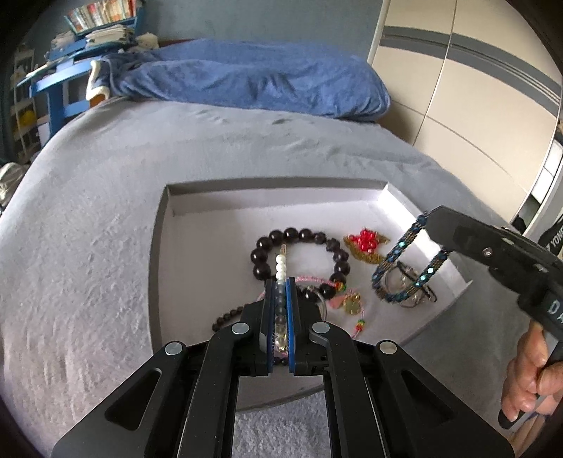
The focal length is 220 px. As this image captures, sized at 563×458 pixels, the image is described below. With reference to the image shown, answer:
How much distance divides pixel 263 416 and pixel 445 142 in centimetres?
157.7

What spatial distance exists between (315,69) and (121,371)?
3.714 feet

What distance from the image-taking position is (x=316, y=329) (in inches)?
3.01

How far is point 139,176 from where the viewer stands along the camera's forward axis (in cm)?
24.7

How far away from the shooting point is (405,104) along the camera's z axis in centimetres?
124.8

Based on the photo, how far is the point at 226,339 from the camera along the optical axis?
0.071 m

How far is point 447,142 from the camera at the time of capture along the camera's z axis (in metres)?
1.005

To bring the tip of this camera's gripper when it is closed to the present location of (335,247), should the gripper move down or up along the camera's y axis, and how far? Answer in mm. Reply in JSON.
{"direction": "up", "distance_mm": 21}

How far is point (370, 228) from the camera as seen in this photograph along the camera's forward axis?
251 millimetres

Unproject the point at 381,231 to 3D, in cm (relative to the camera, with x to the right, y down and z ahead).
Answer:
(12.4, -0.1, 25.1)

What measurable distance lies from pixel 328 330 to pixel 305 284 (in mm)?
86

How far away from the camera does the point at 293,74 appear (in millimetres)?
797

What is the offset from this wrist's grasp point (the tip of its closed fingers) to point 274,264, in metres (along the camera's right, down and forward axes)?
(-0.006, -0.008, 0.053)

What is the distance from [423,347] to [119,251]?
285 mm

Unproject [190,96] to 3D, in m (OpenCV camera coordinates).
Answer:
(-0.354, -0.529, 0.664)

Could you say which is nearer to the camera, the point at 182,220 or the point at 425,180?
the point at 182,220

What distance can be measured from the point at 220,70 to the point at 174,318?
3.013ft

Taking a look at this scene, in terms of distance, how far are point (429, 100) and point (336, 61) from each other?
803 mm

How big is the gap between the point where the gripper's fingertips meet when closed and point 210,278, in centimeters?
6.2

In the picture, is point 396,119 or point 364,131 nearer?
point 364,131

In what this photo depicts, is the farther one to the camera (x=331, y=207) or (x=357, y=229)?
(x=331, y=207)

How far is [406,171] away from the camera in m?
0.484

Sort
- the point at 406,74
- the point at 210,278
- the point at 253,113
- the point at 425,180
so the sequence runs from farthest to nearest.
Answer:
the point at 406,74, the point at 253,113, the point at 425,180, the point at 210,278

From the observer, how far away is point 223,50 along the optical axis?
2.436 feet

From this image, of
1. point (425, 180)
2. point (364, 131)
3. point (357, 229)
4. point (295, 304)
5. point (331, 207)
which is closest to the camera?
point (295, 304)

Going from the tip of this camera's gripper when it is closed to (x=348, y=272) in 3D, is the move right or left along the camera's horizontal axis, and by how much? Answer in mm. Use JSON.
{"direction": "right", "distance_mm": 59}

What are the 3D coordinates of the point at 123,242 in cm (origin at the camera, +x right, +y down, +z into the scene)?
(-14.9, 0.9, 16.5)
